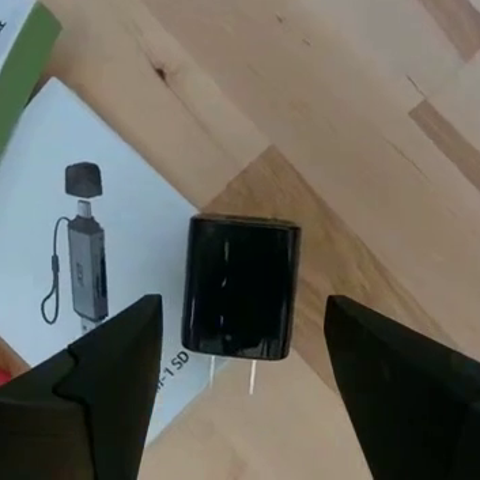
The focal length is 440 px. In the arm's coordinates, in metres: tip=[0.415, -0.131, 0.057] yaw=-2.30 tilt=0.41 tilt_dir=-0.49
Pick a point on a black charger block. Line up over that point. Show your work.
Black charger block: pixel (240, 287)
Where the gripper would land: (248, 310)
Gap right in the image ≈ -0.003 m
Gap up in the image ≈ 0.006 m
Image right, in the arm's axes = (cos(yaw), sin(yaw)) = (cos(-2.30), sin(-2.30)) = (-0.666, -0.746)
Image up, in the arm's axes = (-sin(yaw), cos(yaw)) = (0.746, -0.666)
Move = gap right × image right + gap up × image up = -0.003 × (-0.666, -0.746) + 0.006 × (0.746, -0.666) = (0.006, -0.002) m
New position = tip + move = (0.415, -0.131) + (0.006, -0.002) = (0.421, -0.133) m
Length of the move = √(0.006² + (-0.002)²) = 0.006 m
Already lined up (within 0.02 m)? 0.006 < 0.02, so yes
